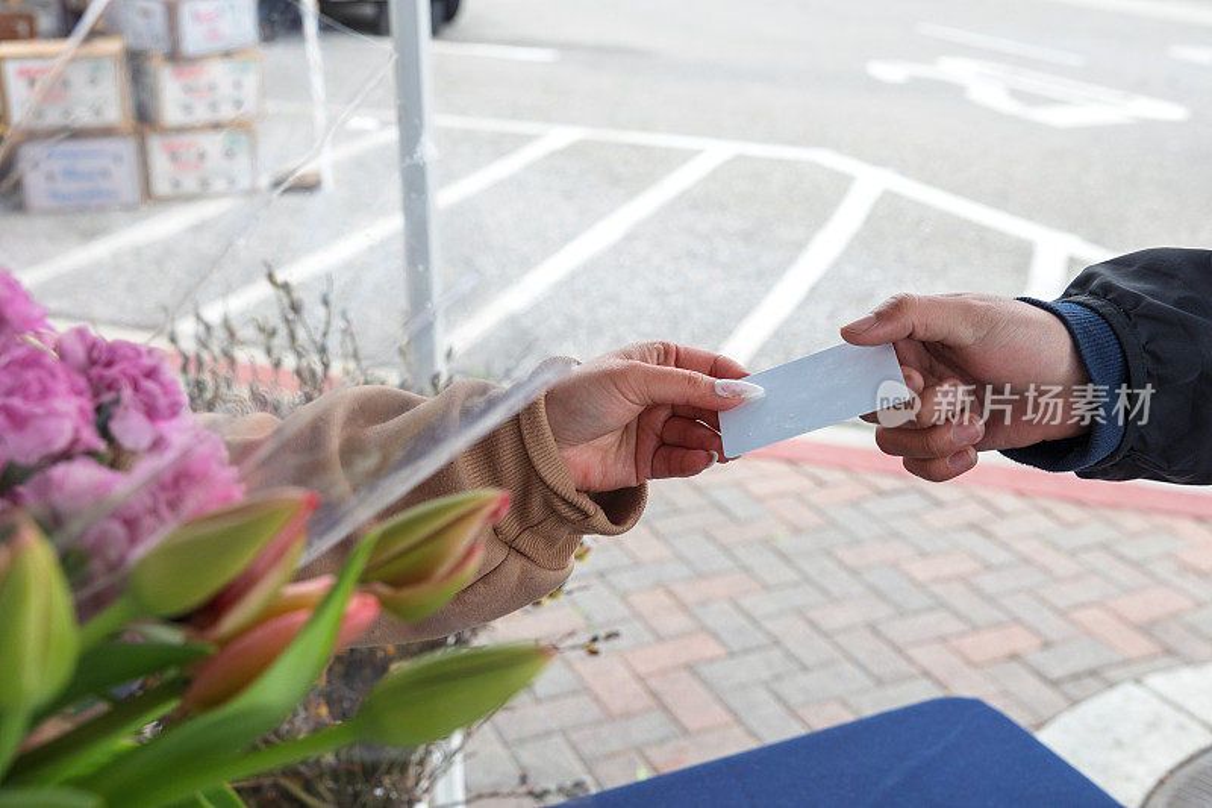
Operator: how wide the beige sleeve at (497,460) is, in cm? Answer in JSON.
Robot: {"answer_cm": 12.2}
Operator: how wide the blue shirt cuff is, in cm? Answer in JSON.
Robot: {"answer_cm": 8.5}
Operator: Which is the closer of the two, the beige sleeve at (497,460) or the blue shirt cuff? Answer in JSON.
Robot: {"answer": "beige sleeve"}
